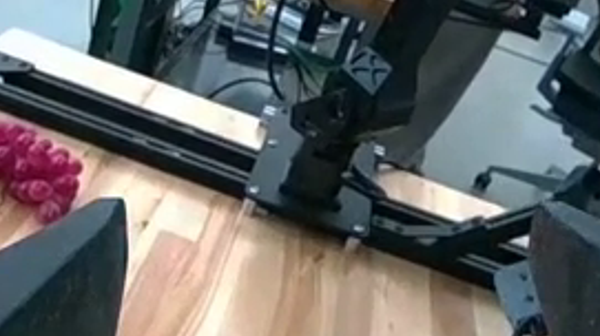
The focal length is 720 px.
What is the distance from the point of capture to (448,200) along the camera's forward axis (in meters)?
0.848

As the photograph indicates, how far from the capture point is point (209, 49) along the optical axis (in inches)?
104.96

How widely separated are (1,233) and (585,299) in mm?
544

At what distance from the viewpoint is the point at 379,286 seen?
26.49 inches

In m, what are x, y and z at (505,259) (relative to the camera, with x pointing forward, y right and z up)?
(0.744, 0.208, -0.092)

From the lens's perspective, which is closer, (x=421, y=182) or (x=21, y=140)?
(x=21, y=140)

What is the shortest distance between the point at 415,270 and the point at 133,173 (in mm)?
289

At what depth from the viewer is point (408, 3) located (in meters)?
0.611

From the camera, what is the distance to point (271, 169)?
73.3cm

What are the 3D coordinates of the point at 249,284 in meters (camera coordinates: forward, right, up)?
(0.612, -0.044, -0.097)

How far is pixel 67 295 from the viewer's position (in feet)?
0.270

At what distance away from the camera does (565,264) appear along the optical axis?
98mm

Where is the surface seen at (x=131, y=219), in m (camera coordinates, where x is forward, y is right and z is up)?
(0.631, -0.149, -0.045)

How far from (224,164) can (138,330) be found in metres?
0.240

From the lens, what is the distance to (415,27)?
61.7 centimetres

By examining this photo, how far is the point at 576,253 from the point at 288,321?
51.2 centimetres

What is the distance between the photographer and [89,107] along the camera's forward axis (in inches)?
29.28

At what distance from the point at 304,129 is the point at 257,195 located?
0.078 m

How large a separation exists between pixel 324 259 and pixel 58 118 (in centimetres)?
29.7
